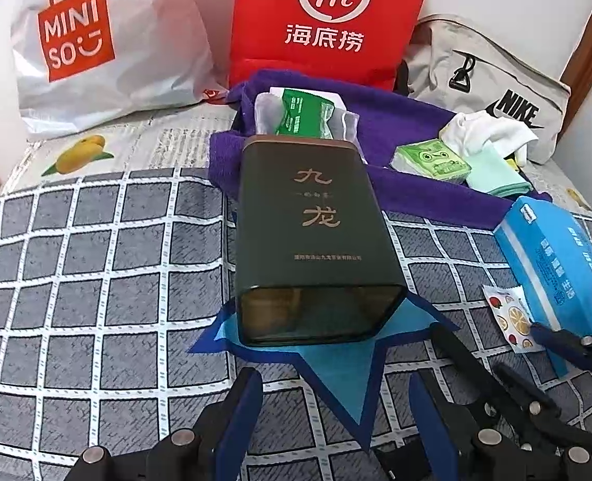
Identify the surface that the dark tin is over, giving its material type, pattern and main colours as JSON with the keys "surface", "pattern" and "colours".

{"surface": "fabric cover", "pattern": "checked with a star", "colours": ["grey", "white", "blue"]}

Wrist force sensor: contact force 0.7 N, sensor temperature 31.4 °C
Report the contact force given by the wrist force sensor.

The contact force is 0.7 N.

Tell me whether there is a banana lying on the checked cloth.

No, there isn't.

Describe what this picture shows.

A dark tin with gold Chinese characters is near the gripper on a checked cloth with a blue star, with a purple bin of packets and cloths and several bags behind it.

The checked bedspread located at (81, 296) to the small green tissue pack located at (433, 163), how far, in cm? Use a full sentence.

Measured in 3D, the distance from the checked bedspread located at (81, 296) to the small green tissue pack located at (433, 163) is 31.1 cm.

